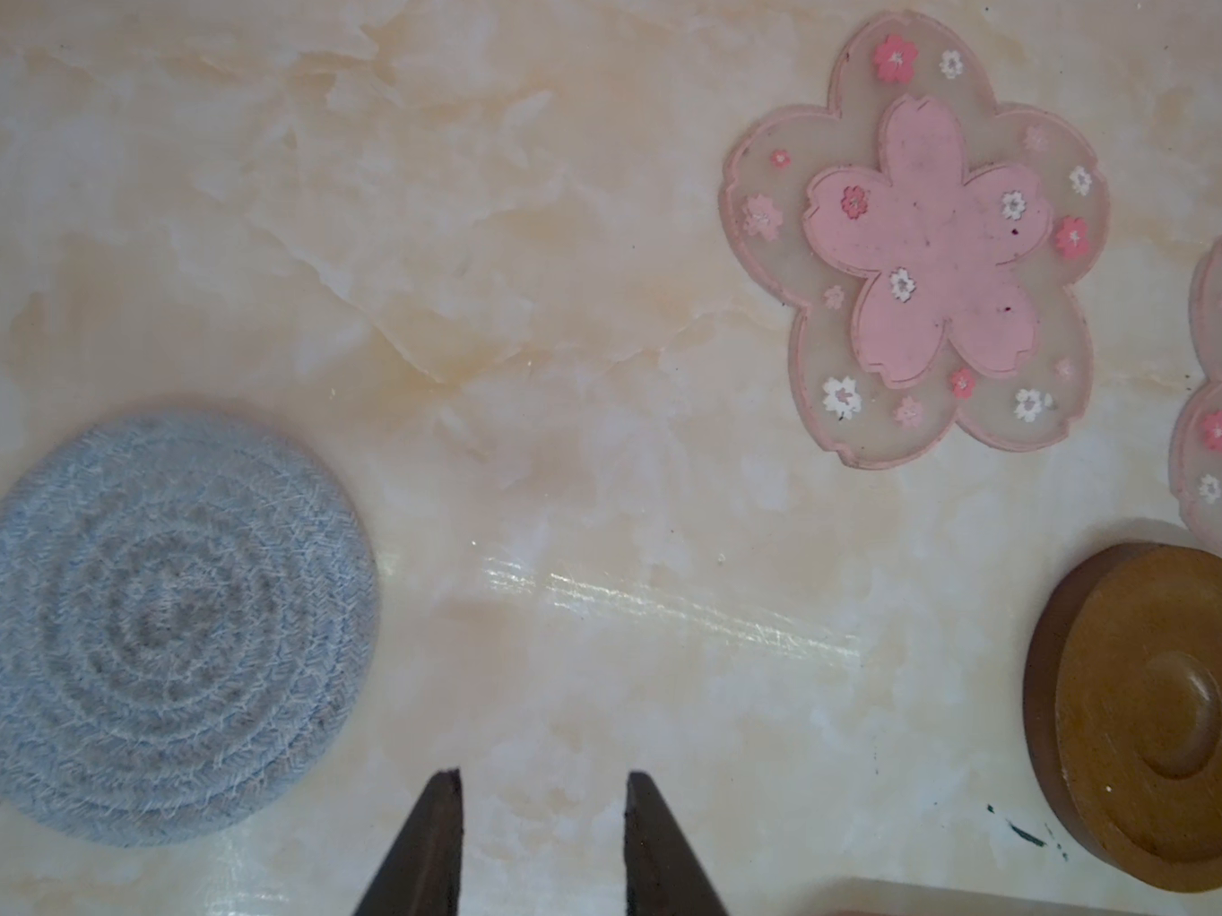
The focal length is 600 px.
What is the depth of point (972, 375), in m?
0.213
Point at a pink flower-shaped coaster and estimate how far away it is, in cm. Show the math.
Pixel: (915, 208)
Opposite edges: (848, 43), (1015, 450)
Size in the image = √((1015 - 848)² + (450 - 43)²) = 440 px
Actual size ≈ 14.8 cm
Distance from the camera = focal length × actual size / size in the image = 600 × 14.8 / 440 = 20.2 cm
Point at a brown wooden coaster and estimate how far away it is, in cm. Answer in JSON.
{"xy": [1166, 697], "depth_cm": 20.7}
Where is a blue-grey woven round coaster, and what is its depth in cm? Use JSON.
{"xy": [162, 626], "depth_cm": 16.0}
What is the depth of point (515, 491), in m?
0.183
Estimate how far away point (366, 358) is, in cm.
17.9
